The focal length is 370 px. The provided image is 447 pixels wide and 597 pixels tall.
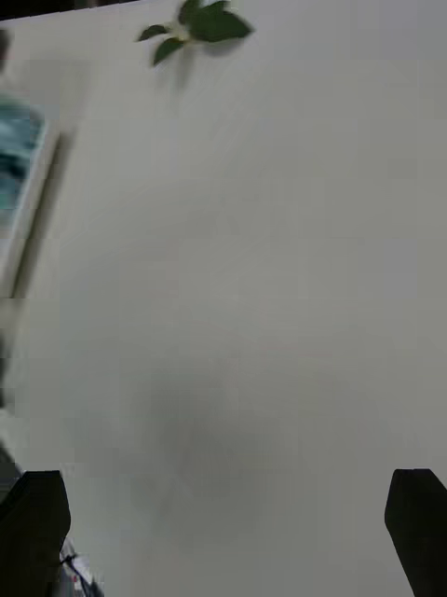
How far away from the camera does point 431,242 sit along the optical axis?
27.4 centimetres

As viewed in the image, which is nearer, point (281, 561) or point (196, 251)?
point (281, 561)

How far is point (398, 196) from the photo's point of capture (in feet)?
0.954

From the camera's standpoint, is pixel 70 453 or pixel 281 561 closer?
pixel 281 561

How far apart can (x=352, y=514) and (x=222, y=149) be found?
367 millimetres

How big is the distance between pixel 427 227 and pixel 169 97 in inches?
13.76

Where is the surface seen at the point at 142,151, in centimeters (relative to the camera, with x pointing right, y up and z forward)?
(-9.9, 19.4, 47.7)

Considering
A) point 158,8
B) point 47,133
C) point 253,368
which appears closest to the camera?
point 253,368

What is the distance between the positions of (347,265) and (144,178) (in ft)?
0.947

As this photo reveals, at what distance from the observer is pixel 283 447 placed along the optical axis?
32.6 cm

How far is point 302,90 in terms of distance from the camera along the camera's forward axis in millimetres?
350

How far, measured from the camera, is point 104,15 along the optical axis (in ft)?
1.845

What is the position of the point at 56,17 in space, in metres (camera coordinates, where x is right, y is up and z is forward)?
(-0.293, 0.509, 0.653)

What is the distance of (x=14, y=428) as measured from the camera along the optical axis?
1.958ft

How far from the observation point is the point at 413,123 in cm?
28.9

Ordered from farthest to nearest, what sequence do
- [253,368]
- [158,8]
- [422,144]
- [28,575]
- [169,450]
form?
[158,8], [169,450], [253,368], [422,144], [28,575]

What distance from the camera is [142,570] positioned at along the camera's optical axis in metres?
0.408

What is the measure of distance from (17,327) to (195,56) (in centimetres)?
50.1

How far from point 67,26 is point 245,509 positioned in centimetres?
78.3

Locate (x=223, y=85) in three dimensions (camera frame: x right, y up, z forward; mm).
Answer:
(5, 240, 408)

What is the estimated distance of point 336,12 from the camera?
1.103 feet

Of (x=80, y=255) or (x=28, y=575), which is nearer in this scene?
(x=28, y=575)

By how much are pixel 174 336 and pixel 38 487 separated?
328mm
